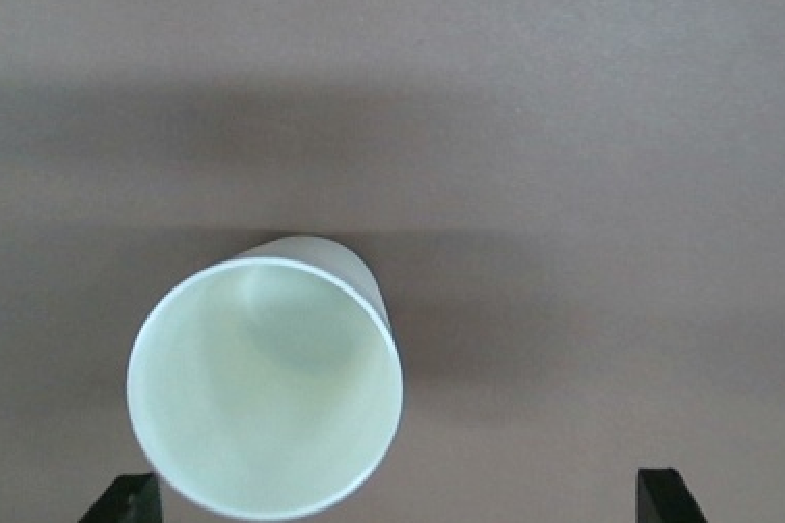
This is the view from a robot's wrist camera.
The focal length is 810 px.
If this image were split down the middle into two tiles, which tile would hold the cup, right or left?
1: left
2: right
1

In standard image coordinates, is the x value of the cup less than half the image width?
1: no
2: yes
2

